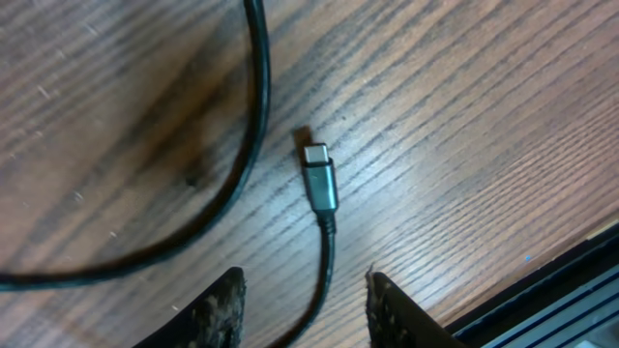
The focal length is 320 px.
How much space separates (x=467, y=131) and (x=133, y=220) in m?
0.138

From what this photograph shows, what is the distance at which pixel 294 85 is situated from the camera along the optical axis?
0.108 meters

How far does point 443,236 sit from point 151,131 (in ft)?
0.453

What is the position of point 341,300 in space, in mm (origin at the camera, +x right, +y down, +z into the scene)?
(16, 64, 160)

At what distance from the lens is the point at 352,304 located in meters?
0.163

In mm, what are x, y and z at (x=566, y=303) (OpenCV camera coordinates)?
(147, 73, 178)

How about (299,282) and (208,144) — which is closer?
(208,144)

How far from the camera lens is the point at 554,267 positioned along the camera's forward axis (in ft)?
0.612

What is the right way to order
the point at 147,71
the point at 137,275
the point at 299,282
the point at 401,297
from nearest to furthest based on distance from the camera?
the point at 401,297 → the point at 147,71 → the point at 137,275 → the point at 299,282

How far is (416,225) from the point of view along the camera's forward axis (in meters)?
0.150

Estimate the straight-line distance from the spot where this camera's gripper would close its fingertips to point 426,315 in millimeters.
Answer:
39

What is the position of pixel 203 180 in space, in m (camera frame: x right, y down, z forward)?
(-0.039, 0.002, 0.115)

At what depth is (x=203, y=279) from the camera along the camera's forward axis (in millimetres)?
134

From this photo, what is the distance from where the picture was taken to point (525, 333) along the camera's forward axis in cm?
18.1

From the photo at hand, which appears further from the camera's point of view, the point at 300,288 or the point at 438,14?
the point at 300,288

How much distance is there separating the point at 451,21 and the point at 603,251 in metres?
0.174

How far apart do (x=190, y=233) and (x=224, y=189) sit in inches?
0.90

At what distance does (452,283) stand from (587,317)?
0.301ft

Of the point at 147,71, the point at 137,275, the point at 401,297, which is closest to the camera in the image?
the point at 401,297

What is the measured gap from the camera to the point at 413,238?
6.01 inches

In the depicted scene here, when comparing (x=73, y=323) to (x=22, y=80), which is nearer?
(x=22, y=80)

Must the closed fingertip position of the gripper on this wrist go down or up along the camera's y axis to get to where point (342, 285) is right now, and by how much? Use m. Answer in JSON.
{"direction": "down", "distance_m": 0.021}

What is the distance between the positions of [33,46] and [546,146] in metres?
0.200

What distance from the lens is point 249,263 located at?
136 millimetres

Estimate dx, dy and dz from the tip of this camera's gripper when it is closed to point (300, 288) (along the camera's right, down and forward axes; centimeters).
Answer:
(-0.4, 2.0, 5.4)

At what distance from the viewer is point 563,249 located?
0.614ft

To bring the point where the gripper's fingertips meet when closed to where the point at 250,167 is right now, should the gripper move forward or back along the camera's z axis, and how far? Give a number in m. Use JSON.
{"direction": "forward", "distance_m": 0.021}
